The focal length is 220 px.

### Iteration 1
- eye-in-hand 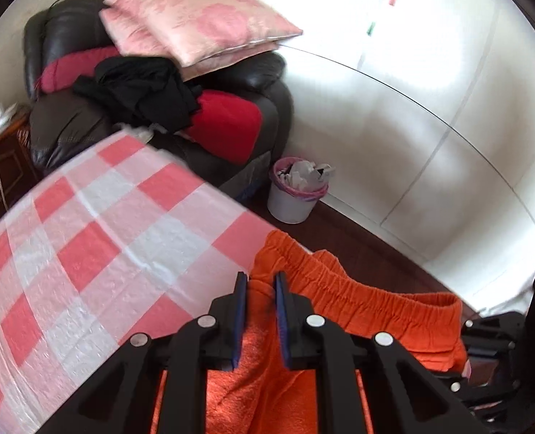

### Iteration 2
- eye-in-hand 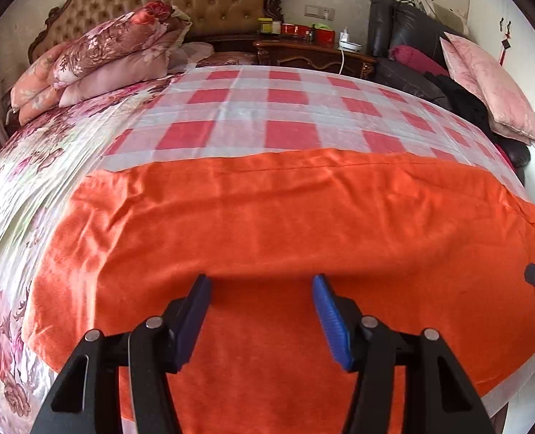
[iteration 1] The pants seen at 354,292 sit 12cm from the camera.

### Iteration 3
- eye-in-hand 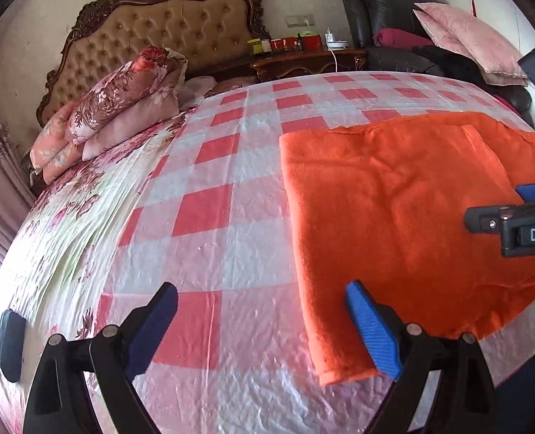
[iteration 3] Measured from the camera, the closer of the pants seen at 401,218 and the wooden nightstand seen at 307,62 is the pants.
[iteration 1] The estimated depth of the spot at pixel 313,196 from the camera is 86cm.

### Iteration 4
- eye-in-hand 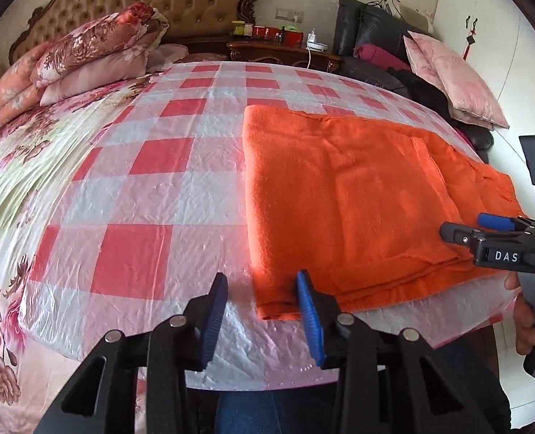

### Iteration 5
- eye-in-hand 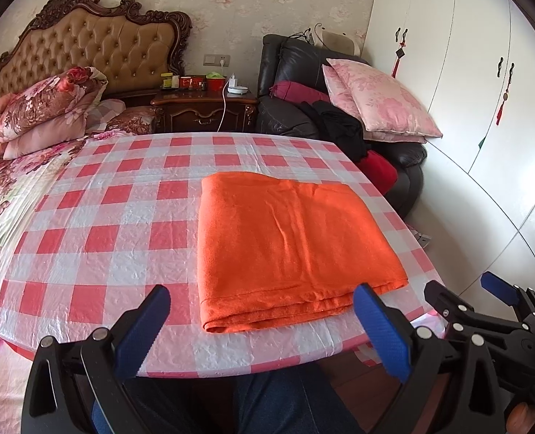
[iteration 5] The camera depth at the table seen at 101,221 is 30cm.
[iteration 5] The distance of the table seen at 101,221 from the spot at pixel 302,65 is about 128cm.
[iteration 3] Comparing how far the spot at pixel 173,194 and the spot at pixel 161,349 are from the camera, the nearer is the spot at pixel 161,349.
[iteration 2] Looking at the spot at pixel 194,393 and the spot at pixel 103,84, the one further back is the spot at pixel 103,84.
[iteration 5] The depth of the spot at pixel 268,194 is 37cm.
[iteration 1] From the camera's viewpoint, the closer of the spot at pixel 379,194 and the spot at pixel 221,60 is the spot at pixel 221,60.
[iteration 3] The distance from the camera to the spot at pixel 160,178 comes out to 27cm.
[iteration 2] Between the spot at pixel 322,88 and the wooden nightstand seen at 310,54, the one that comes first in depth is the spot at pixel 322,88.
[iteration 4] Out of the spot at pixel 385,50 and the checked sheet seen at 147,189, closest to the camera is the checked sheet seen at 147,189.
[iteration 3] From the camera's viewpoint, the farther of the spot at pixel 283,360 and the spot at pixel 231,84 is the spot at pixel 231,84.
